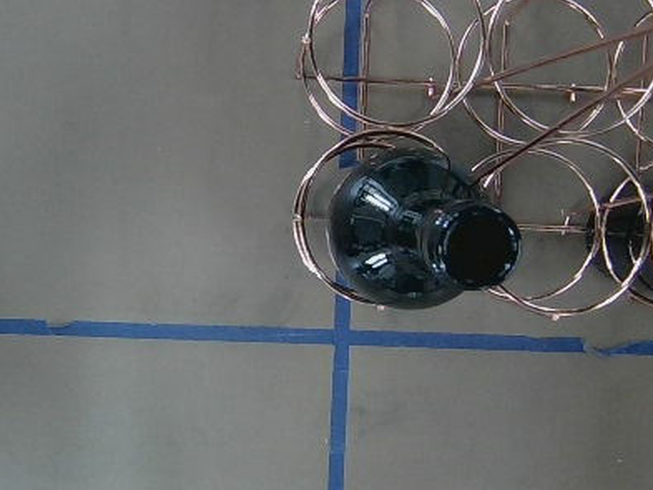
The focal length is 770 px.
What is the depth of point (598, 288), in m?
0.481
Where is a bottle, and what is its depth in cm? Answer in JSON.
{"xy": [421, 236], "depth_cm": 25.6}
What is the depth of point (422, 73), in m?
0.483
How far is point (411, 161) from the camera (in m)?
0.329
